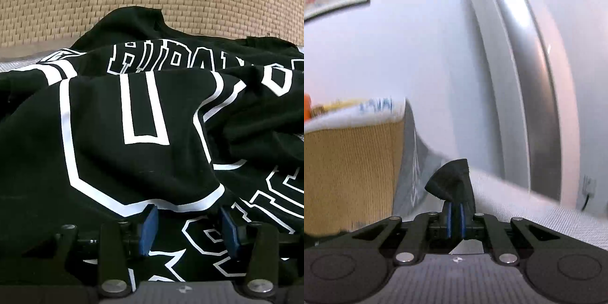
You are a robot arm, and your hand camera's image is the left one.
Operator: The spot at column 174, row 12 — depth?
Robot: 38.7 centimeters
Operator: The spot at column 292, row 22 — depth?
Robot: 42.1 centimeters
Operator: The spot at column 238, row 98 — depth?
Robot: 18.2 centimeters
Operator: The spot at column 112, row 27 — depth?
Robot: 31.5 centimeters
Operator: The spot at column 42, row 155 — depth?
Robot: 15.8 centimeters
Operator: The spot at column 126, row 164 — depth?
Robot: 14.9 centimeters
